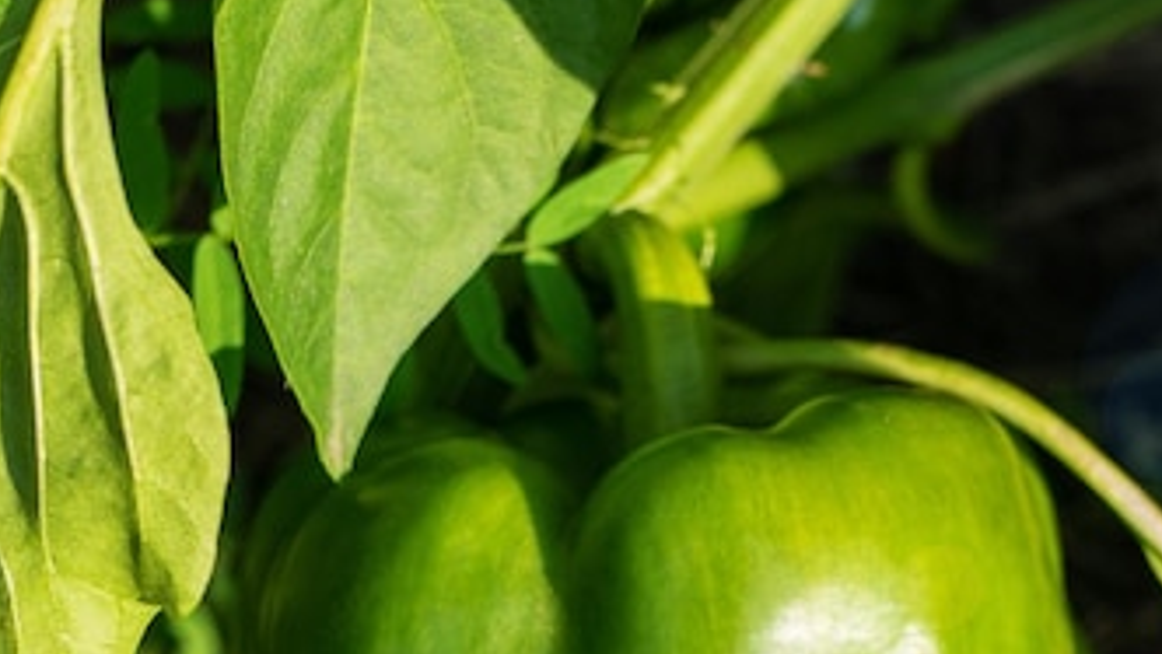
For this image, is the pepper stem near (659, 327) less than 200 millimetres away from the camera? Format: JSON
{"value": false}
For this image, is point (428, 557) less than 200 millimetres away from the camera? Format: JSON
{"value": false}
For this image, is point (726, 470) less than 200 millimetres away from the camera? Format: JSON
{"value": false}
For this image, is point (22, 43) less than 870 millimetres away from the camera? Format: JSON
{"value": true}
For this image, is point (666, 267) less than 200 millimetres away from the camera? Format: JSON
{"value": false}
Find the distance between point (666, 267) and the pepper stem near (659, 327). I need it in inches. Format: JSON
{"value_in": 0.3}
